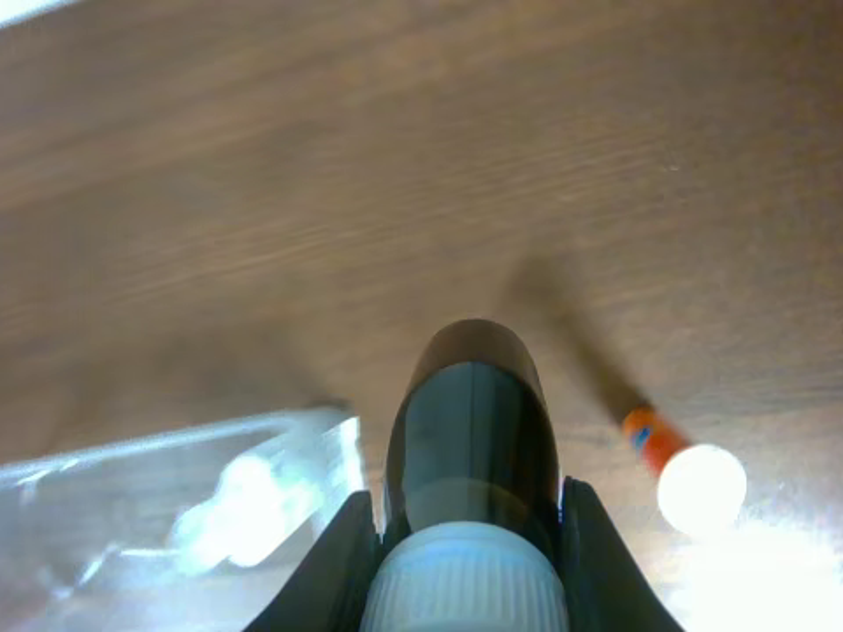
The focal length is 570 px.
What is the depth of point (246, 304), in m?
0.43
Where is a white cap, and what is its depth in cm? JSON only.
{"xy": [464, 580], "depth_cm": 6.6}
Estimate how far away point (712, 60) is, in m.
0.37
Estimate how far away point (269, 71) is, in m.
0.42
